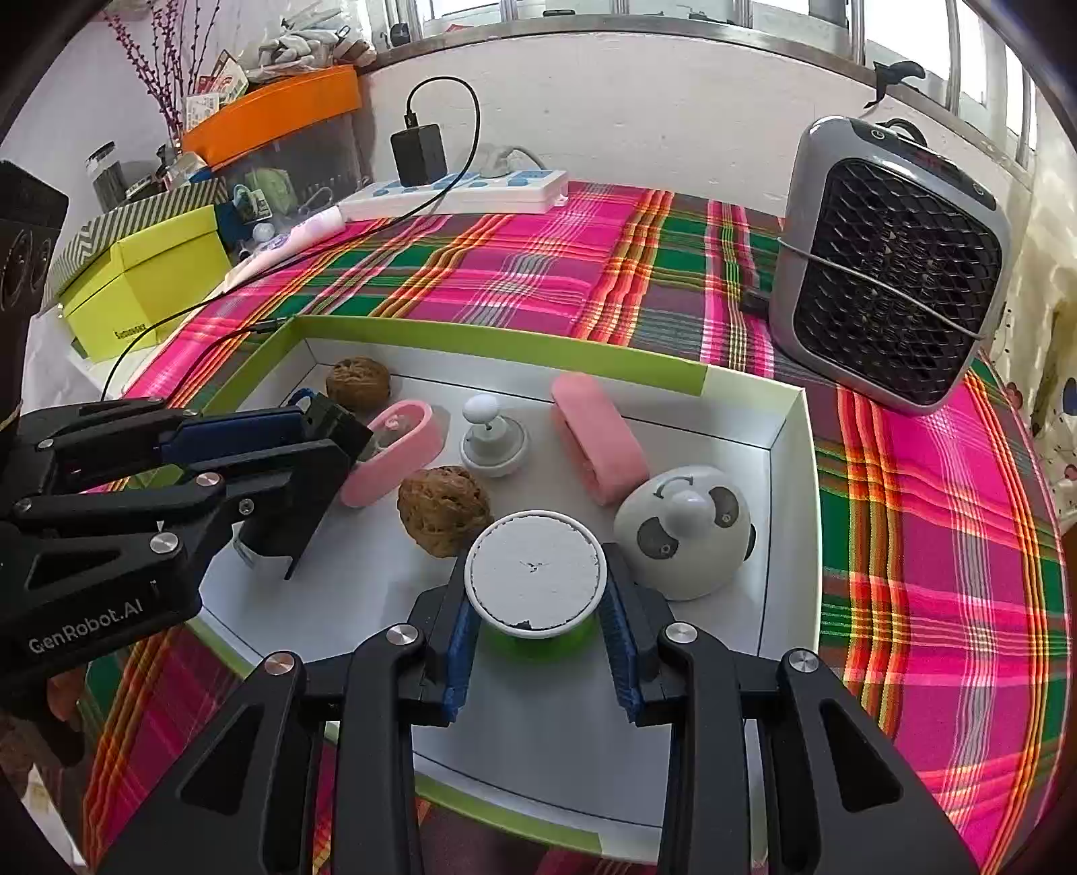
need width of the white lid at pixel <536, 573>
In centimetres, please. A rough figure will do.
3 cm
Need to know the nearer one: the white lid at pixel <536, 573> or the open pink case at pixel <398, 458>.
the white lid
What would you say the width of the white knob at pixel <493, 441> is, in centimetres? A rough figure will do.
2 cm
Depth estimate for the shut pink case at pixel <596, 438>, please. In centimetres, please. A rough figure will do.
13 cm
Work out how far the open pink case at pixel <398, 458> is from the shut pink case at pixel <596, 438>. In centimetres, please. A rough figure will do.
7 cm
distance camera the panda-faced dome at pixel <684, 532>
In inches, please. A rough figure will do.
4 in
